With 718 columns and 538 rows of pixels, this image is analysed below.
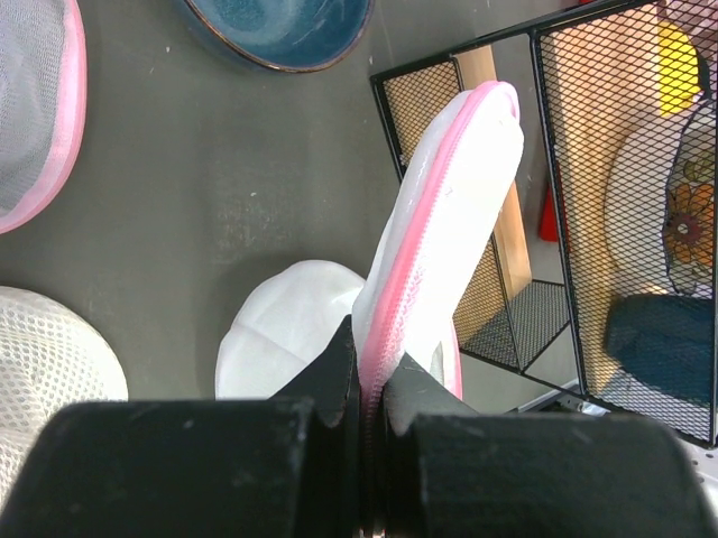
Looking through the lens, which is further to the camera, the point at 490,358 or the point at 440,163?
the point at 490,358

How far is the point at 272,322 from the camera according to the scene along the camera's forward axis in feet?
1.03

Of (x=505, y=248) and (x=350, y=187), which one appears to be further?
(x=505, y=248)

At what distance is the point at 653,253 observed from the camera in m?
0.30

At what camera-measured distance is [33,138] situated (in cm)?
22.7

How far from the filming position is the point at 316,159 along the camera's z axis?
1.172 feet

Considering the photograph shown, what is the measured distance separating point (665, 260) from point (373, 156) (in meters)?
0.24

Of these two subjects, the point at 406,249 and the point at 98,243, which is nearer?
the point at 406,249

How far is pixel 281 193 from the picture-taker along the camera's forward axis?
34.1 centimetres

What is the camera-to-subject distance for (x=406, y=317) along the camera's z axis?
9.7 centimetres

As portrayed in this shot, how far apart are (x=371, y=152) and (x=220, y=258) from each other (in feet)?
0.54

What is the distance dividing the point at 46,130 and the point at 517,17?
484 millimetres

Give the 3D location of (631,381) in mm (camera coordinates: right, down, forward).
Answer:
(209, 88, 341)

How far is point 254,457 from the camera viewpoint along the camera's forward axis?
0.03 m

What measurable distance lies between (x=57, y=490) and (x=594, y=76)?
0.33 metres

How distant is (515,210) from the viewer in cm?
51.3

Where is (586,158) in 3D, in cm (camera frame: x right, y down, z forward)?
(15.1, -7.6, 29.6)
